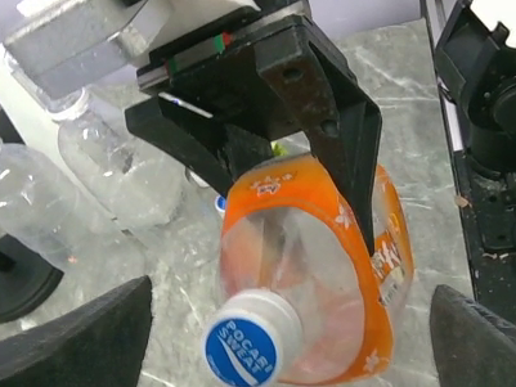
**If you measured both the bottle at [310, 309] and the white cap at [254, 338], which would turn out narrower?
a) the bottle
b) the white cap**
b) the white cap

**How should the white cap at [254, 338] be displaced, using the camera's left/right, up/down and forward/back directions, so that it sits where the bottle at [310, 309] is?**
Right by 18 mm, up by 4 mm, forward by 40 mm.

